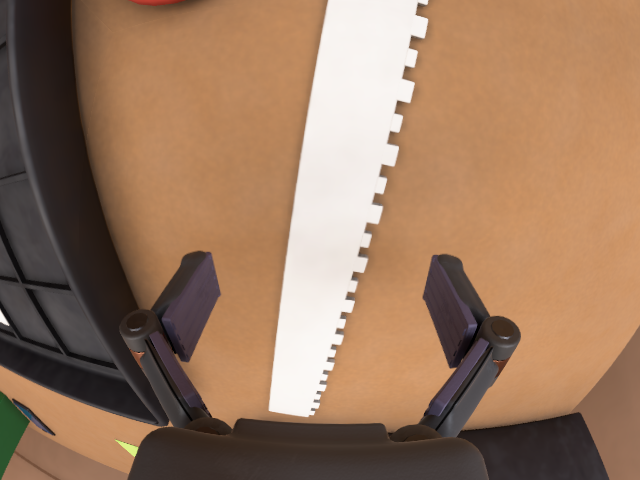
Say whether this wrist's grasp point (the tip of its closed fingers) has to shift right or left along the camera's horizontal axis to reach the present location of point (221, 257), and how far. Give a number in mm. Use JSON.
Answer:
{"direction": "left", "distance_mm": 68}

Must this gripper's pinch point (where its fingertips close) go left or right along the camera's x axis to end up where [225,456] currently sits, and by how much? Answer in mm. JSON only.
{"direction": "left", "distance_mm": 17}

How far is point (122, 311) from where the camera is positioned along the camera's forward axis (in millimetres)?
202

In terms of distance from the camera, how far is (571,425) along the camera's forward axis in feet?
1.09

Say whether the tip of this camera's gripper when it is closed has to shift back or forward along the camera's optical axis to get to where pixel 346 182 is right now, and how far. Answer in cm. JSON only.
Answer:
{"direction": "forward", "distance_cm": 3.4}

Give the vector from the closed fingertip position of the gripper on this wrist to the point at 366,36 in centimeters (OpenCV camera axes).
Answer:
(2.3, -11.7, -0.7)

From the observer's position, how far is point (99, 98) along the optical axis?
14.6 centimetres

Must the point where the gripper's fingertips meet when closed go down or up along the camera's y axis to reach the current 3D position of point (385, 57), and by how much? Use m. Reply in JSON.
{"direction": "up", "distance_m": 0.108}

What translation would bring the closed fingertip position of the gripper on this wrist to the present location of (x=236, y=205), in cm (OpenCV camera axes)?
(-5.2, -3.7, 4.7)

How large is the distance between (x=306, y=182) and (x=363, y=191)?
0.03m

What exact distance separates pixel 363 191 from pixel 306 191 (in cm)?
3.2

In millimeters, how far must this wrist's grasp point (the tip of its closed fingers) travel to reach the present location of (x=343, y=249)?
58

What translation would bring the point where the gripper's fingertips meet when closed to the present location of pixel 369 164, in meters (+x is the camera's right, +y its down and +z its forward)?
(0.027, -0.057, 0.028)

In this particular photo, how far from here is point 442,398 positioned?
0.07m

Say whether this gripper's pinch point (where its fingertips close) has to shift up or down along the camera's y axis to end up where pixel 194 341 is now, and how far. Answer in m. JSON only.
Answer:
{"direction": "down", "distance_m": 0.024}

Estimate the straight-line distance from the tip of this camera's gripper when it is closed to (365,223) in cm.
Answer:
5.9

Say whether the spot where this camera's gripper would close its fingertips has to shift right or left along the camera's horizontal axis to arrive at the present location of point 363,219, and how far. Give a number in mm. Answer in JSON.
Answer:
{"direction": "right", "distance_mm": 25}

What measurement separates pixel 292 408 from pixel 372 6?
13.63 inches

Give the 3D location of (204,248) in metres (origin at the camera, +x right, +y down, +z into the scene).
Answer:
(-0.079, 0.006, 0.199)

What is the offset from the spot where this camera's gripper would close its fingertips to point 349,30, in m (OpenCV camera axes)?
(0.014, -0.120, -0.008)
